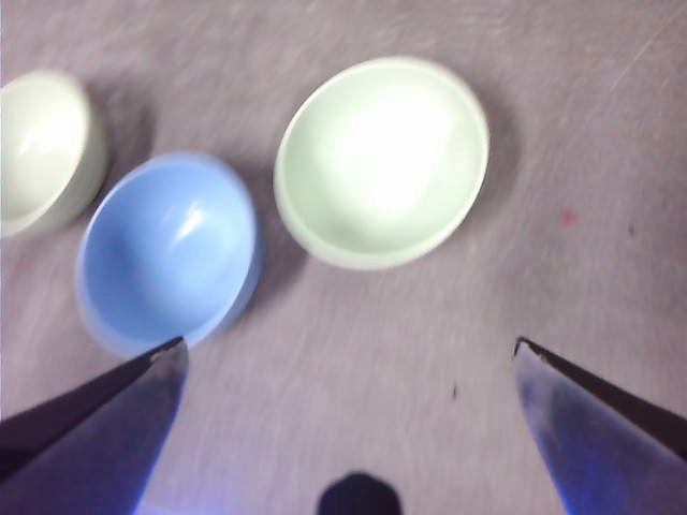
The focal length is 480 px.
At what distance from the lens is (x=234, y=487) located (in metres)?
0.078

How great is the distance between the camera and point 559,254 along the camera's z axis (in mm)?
313

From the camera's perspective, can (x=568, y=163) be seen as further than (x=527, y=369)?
Yes

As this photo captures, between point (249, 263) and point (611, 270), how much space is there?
0.230 metres

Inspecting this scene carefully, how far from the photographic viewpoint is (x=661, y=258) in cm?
29.7

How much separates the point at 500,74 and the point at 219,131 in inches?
9.01

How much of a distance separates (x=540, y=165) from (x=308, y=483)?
0.264 meters

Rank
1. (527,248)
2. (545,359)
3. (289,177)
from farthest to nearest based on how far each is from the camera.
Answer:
(289,177), (527,248), (545,359)

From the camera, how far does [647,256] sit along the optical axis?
0.299 m

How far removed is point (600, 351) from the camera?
0.293m

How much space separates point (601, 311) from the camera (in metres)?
0.298

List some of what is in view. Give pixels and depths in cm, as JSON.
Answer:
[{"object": "blue bowl", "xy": [167, 250], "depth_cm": 39.0}]

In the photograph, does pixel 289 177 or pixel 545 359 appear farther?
pixel 289 177

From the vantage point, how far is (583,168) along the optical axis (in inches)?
12.65

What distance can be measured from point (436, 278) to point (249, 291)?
0.130 m

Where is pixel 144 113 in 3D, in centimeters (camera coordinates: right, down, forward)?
(-18.7, -12.8, 43.7)

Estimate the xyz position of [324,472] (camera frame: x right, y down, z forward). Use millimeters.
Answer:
(-18, 143, 321)

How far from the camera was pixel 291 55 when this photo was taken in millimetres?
408
